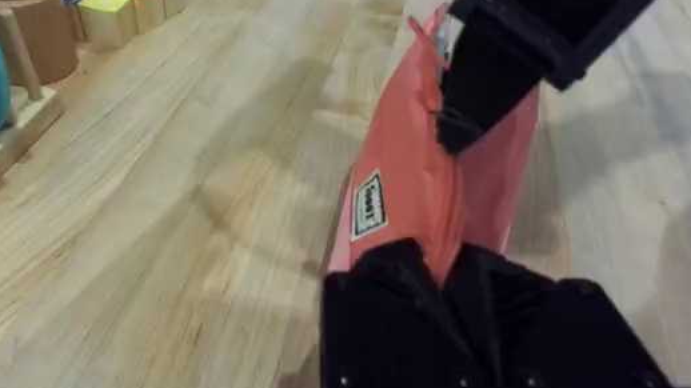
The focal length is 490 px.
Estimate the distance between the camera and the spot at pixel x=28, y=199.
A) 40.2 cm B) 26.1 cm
B
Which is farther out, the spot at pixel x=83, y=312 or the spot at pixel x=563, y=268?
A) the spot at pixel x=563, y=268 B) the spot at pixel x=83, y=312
A
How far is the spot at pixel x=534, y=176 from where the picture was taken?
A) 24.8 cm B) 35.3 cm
B
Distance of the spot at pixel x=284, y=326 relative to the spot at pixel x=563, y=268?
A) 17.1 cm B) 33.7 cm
A
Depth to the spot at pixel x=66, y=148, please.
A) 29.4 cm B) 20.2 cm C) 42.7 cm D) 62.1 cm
A
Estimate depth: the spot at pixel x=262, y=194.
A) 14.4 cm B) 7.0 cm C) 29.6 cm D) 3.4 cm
C
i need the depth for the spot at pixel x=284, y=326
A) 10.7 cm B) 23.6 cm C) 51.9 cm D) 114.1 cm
B
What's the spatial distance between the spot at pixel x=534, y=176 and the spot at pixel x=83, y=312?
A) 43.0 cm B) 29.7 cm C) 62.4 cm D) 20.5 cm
B
